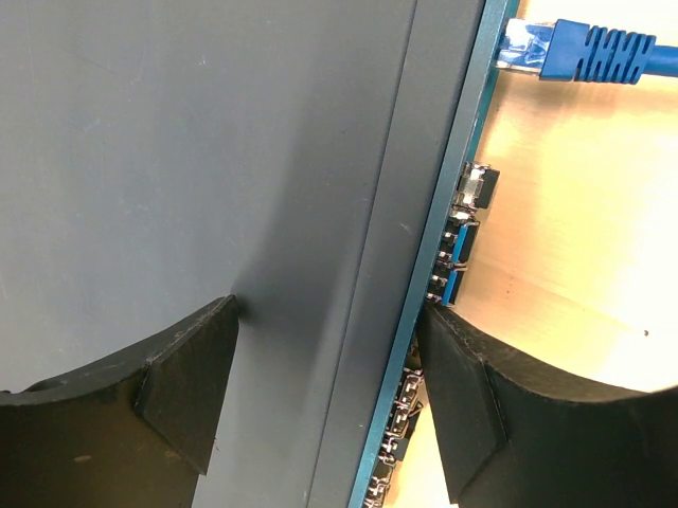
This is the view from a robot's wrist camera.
Give the depth of the point at (640,235) relative to the camera.
4.8 inches
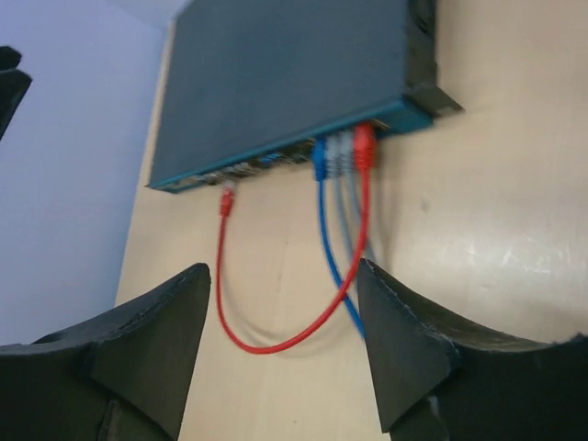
Give the depth of the point at (542,15) relative to the camera.
8.6 inches
